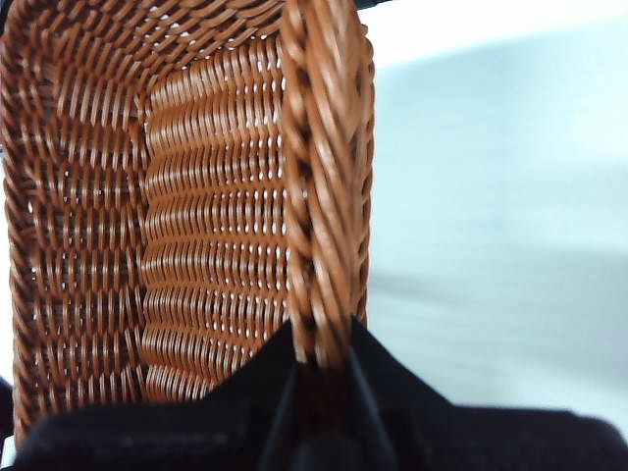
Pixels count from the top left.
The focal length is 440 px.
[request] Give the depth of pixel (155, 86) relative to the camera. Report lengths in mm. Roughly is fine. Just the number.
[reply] 247
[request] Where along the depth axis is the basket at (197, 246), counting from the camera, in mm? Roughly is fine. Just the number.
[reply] 224
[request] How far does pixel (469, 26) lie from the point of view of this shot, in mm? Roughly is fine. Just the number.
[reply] 330
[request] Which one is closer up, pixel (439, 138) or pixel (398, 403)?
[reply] pixel (398, 403)
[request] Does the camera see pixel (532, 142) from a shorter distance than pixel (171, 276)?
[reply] No.
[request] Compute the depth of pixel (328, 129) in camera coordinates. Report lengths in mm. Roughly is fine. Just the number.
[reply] 100
